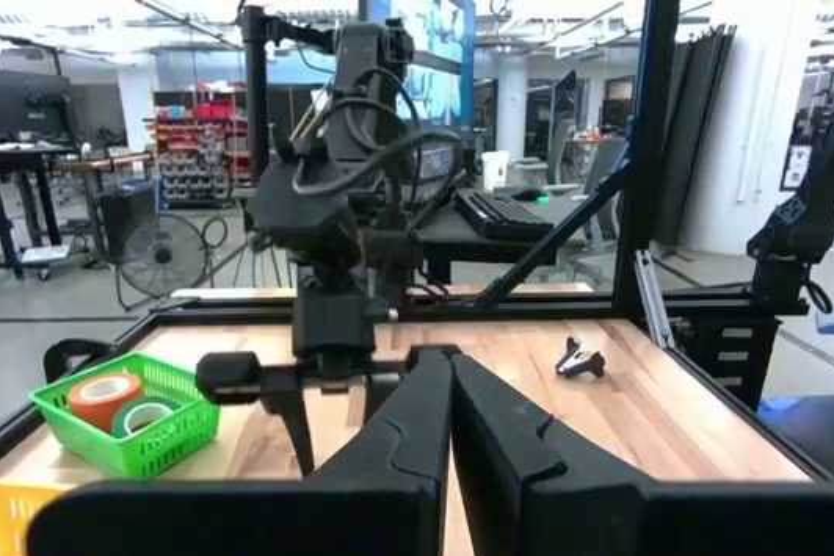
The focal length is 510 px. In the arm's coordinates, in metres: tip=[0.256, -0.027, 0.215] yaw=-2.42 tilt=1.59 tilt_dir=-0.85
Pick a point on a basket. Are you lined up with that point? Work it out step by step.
Basket: at (135, 456)
Going straight down, the gripper lands: below the picture
Error right in the picture ~ -0.233 m
Error up in the picture ~ 0.249 m
Picture right, in the arm's axes = (cos(yaw), sin(yaw)) = (cos(-2.42), sin(-2.42)) = (-0.751, -0.661)
Picture up, in the arm's axes = (-sin(yaw), cos(yaw)) = (0.661, -0.751)
Move = error right * picture right + error up * picture up = -0.233 * (-0.751, -0.661) + 0.249 * (0.661, -0.751) = (0.340, -0.033) m
Target = tip + move = (0.256, -0.027) + (0.340, -0.033) = (0.596, -0.060) m
Distance to move = sqrt(0.340**2 + (-0.033)**2) = 0.342 m
Lined up (within 0.02 m)? 0.342 >= 0.02, so no
